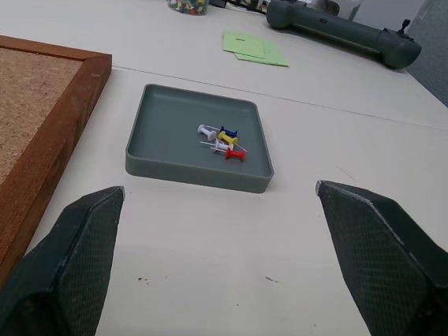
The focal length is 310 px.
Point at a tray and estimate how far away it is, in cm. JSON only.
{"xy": [155, 137], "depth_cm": 20.8}
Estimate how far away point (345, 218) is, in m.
0.09
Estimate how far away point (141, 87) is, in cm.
26.3
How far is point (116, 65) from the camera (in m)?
0.28
